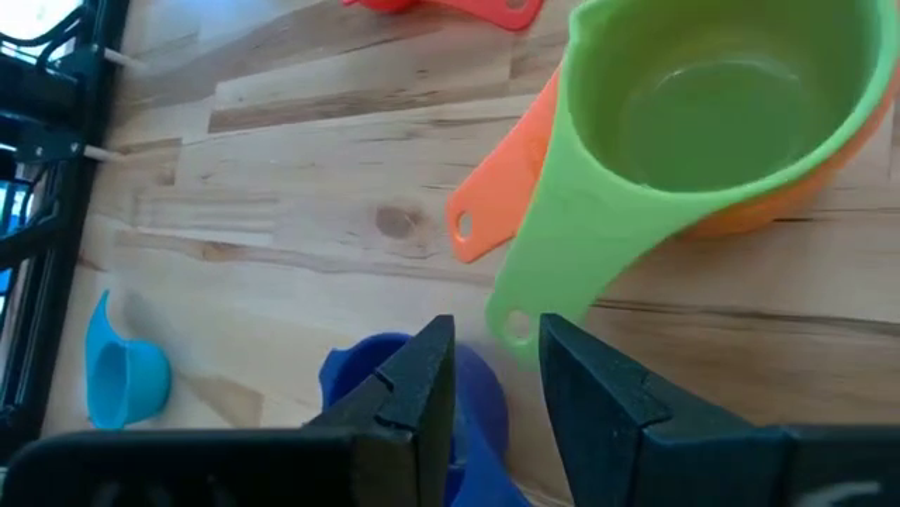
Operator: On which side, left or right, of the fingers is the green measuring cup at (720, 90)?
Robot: Right.
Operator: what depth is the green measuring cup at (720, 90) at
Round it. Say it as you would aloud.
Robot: Sixteen centimetres.
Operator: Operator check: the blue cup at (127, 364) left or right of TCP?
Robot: Left.
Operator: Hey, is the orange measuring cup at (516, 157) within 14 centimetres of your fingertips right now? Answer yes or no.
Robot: Yes.
